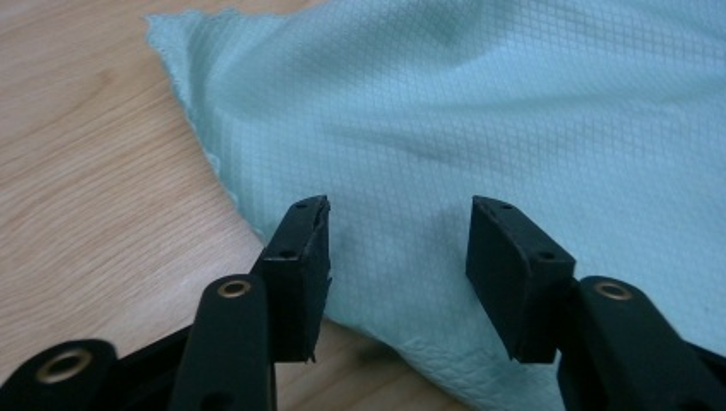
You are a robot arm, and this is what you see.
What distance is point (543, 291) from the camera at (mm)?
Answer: About 68 mm.
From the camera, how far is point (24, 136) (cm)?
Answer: About 13.6 cm.
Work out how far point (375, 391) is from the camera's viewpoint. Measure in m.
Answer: About 0.097 m.
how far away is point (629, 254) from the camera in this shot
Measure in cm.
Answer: About 10.8 cm.
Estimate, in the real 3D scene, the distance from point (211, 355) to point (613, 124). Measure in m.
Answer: About 0.138 m.
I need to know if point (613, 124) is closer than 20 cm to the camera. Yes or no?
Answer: Yes.
